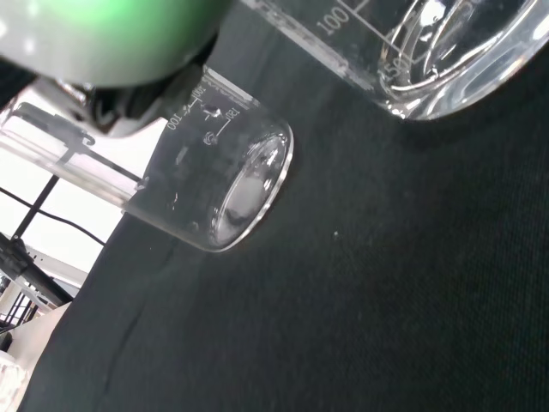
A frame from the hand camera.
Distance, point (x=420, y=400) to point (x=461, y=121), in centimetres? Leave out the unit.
6.2
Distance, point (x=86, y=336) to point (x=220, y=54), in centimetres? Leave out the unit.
27.1
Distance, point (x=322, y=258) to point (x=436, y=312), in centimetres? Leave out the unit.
4.7
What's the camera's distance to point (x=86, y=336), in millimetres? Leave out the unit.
349
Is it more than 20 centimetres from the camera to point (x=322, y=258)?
no
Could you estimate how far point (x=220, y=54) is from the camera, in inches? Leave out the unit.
18.9
